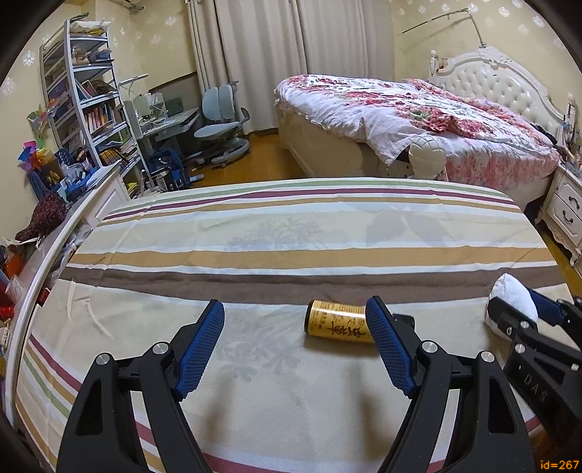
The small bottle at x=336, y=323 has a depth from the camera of 0.13 metres.
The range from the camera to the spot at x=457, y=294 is 0.14 metres.
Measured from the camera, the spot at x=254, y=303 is 0.17 metres away.
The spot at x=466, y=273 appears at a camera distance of 0.15 metres.
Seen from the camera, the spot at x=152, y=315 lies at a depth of 0.17 metres.
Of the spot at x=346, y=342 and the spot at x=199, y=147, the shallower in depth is the spot at x=346, y=342.
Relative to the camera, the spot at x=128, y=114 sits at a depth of 1.22 metres.
